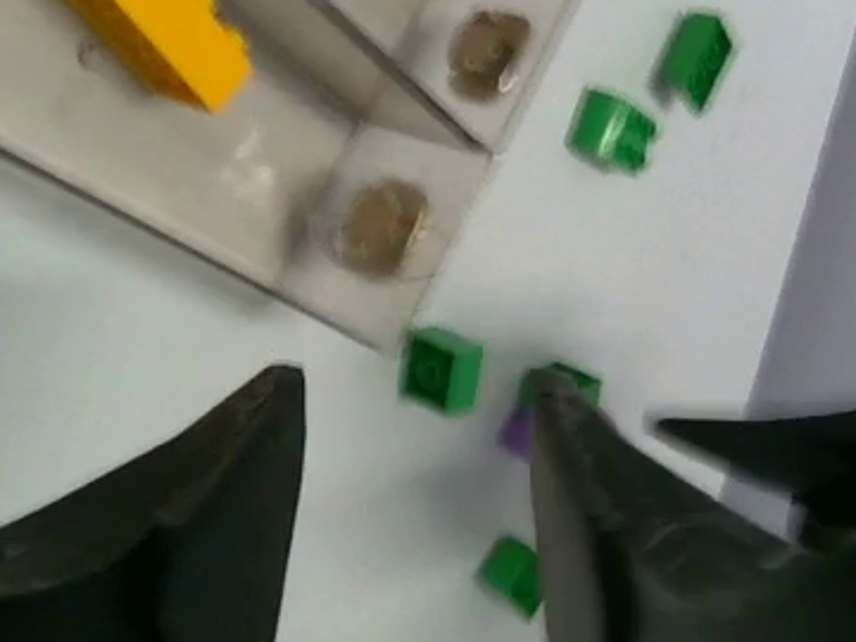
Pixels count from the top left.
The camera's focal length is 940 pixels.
To check whether a tray fits between them, you run a ruler from the small green lego near x=441, y=367 toward the green brick near x=697, y=53. Which way in the picture does it point, right or left?
right
If this image were mirrored left-to-right, would the small green lego near x=441, y=367 then be to the left or right of the green brick near x=697, y=53?
right
